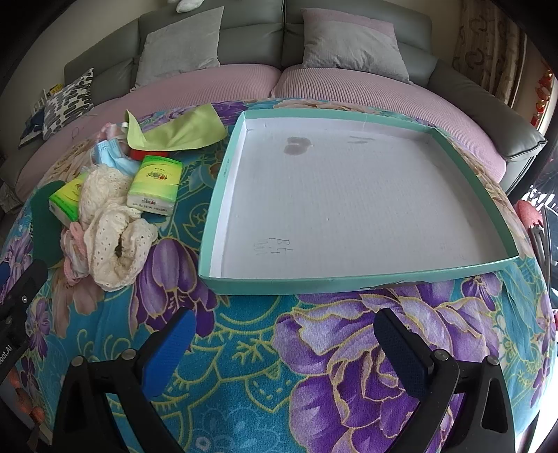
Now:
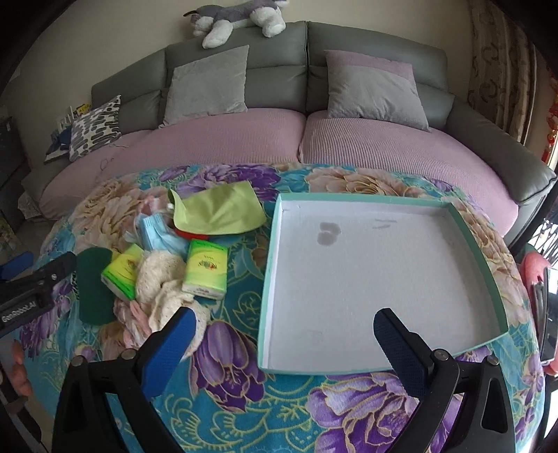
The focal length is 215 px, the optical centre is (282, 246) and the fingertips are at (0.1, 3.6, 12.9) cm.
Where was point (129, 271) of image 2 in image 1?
[76, 193]
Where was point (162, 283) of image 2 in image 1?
[107, 199]
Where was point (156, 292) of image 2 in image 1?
[98, 208]
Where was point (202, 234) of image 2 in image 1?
[156, 151]
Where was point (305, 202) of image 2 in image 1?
[272, 120]
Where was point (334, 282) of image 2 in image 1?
[304, 188]
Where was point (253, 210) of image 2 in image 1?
[214, 129]
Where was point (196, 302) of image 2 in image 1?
[143, 220]
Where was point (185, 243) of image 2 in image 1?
[139, 164]
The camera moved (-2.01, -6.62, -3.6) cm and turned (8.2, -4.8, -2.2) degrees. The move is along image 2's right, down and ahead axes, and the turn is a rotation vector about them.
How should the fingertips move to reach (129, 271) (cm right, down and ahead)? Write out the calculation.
In image 1: (76, 193)
Lens distortion: too large to triangulate
Depth ~ 19.0 cm
Right of the camera ~ -16.7 cm
Down from the camera ~ 2.7 cm
From the fingertips = (right, down, depth) - fingertips = (-16.7, 2.7, 19.0) - (0.1, 3.6, 12.9) = (-16.8, -0.9, 6.1) cm
Between the fingers? no
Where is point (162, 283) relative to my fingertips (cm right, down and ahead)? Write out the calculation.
In image 1: (107, 199)
Lens distortion: too large to triangulate
Depth ~ 20.0 cm
Right of the camera ~ -12.7 cm
Down from the camera ~ 4.0 cm
From the fingertips = (right, down, depth) - fingertips = (-12.7, 4.0, 20.0) - (0.1, 3.6, 12.9) = (-12.8, 0.4, 7.1) cm
Between the fingers? no
